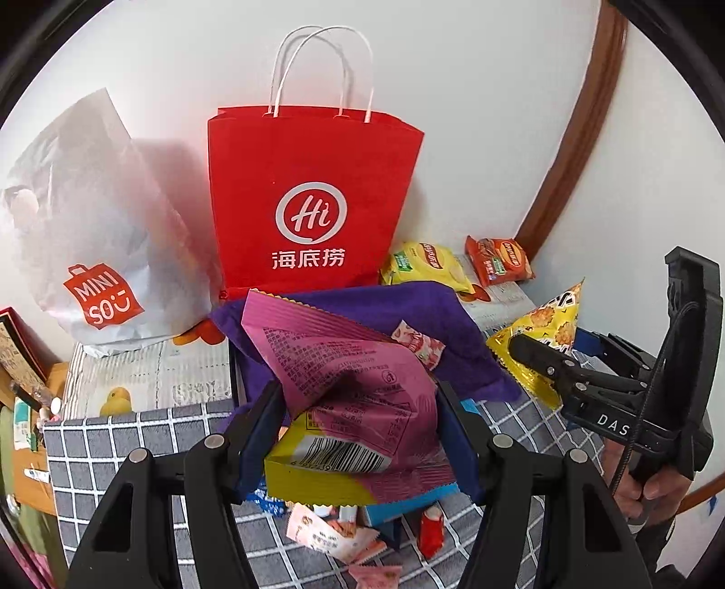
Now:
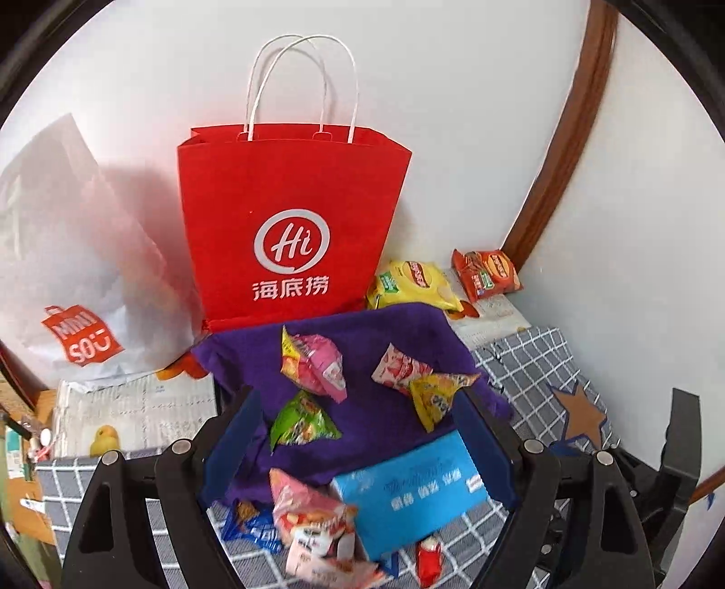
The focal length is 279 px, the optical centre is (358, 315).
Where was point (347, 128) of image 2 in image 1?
[364, 112]
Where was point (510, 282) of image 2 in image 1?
[522, 270]
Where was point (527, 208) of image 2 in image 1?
[540, 199]
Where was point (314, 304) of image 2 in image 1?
[330, 276]
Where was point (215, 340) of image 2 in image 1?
[232, 306]
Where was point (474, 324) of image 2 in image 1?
[485, 306]
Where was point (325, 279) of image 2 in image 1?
[341, 251]
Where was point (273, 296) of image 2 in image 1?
[291, 265]
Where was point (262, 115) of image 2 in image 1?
[285, 98]
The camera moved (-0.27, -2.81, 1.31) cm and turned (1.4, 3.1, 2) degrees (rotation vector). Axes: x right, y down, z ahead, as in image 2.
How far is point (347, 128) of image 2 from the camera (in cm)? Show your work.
In image 1: (364, 112)
Lens distortion: too large to triangulate
Depth ≈ 29.8 cm
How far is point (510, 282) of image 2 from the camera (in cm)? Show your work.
In image 1: (522, 270)
Lens distortion: too large to triangulate
Depth ≈ 58.6 cm
